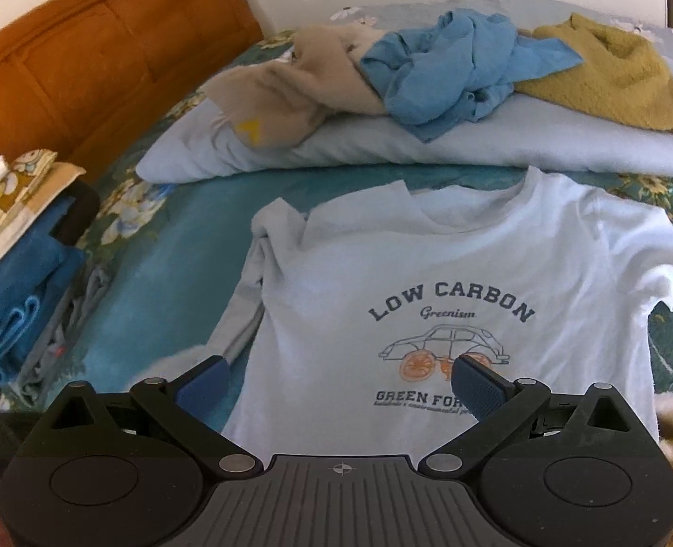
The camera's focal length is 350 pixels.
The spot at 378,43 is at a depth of 0.418 m.
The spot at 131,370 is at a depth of 0.333 m.
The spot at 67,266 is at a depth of 0.403 m.
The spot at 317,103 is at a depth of 0.427 m.
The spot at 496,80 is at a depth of 0.358 m.
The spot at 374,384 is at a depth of 0.249 m.
